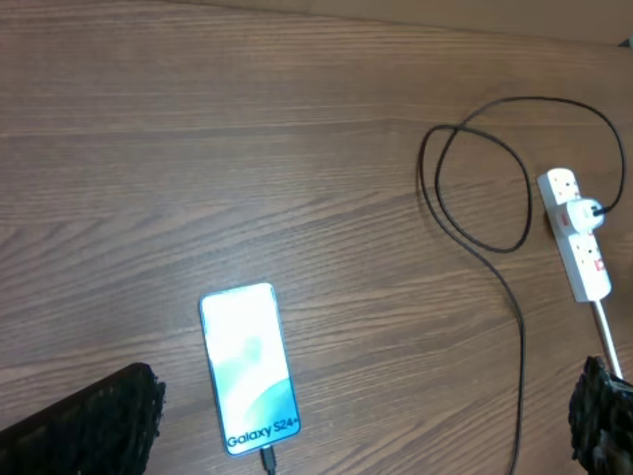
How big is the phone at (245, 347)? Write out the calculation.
Real size: about 15.9 cm
Edge pixels: (233, 288), (265, 445)
Apparent size = sqrt((265 - 233)^2 + (445 - 288)^2) = 160 px
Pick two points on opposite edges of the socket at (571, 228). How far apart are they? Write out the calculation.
Real size: about 20.6 cm
Edge pixels: (552, 169), (595, 299)
Apparent size = sqrt((595 - 552)^2 + (299 - 169)^2) = 137 px
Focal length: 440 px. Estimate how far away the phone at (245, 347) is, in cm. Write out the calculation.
Distance = focal length * real size / apparent size = 440 * 15.9 / 160 = 43.7 cm
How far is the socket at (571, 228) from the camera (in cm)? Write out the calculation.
Distance = focal length * real size / apparent size = 440 * 20.6 / 137 = 66.2 cm
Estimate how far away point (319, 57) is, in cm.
57.6
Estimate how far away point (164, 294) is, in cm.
43.1
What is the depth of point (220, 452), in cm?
41.8
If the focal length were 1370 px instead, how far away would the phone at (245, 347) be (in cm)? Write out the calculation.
Distance = focal length * real size / apparent size = 1370 * 15.9 / 160 = 136.1 cm
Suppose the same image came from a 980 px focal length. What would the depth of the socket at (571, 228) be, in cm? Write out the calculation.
Distance = focal length * real size / apparent size = 980 * 20.6 / 137 = 147.4 cm
